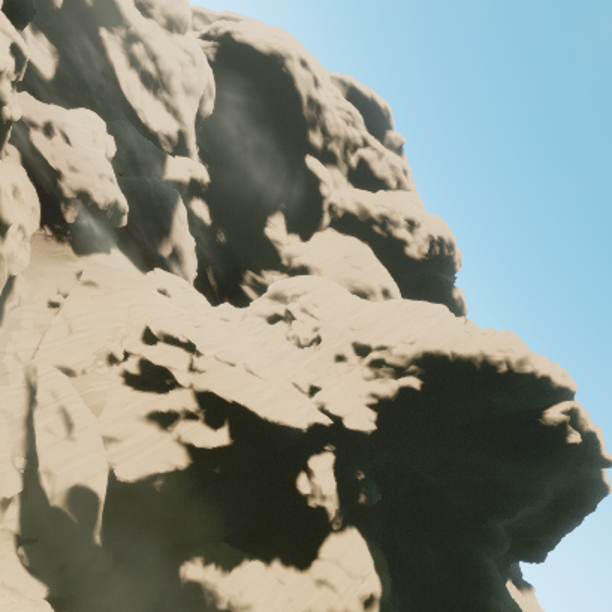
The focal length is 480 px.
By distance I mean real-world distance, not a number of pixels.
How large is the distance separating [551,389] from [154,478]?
118ft

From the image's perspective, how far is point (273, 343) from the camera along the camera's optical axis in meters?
56.7

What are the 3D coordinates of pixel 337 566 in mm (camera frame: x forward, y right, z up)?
(37616, 2538, -20659)

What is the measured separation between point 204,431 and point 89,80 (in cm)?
6389

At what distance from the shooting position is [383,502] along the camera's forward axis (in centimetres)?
4617

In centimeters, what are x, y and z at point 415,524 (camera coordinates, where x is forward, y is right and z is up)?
(4720, 1093, -2180)

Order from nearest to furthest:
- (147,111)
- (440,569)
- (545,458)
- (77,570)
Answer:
1. (77,570)
2. (545,458)
3. (440,569)
4. (147,111)

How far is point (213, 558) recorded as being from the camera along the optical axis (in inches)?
1371

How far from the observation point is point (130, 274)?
5744 centimetres

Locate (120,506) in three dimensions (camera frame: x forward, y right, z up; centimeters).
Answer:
(3599, -1386, -1508)

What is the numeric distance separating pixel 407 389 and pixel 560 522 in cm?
2842

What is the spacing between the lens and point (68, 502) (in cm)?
3321

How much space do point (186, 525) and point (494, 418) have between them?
28.3m

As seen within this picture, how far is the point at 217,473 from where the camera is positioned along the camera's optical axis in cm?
3632

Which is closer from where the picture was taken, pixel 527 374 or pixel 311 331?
pixel 527 374

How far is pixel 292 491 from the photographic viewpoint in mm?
39186

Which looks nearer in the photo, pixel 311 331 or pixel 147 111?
pixel 311 331

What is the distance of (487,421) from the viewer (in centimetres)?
4354

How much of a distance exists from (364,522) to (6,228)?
126 feet

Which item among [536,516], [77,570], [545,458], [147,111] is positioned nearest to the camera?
[77,570]

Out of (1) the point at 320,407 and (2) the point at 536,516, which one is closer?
(1) the point at 320,407

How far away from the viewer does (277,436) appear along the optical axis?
38953mm

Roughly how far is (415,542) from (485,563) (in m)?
10.8
